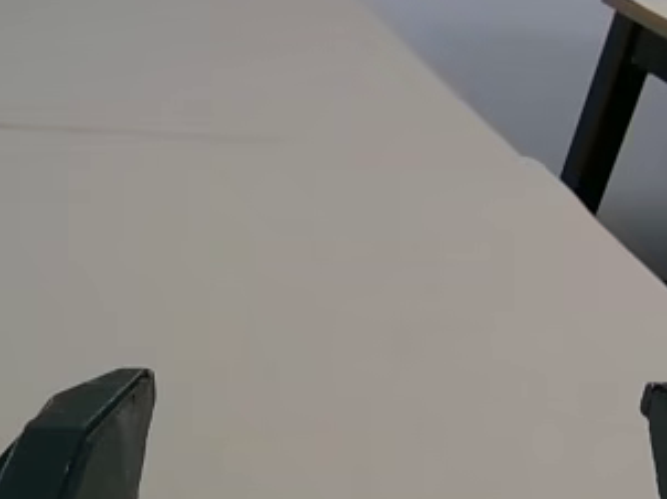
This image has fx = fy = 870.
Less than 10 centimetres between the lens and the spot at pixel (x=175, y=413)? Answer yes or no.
no
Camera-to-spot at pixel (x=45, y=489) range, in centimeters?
around 9 centimetres
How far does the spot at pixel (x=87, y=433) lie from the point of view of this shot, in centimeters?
around 10 centimetres
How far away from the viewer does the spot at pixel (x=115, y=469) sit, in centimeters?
around 10 centimetres
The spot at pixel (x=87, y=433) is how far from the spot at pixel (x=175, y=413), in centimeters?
around 15 centimetres
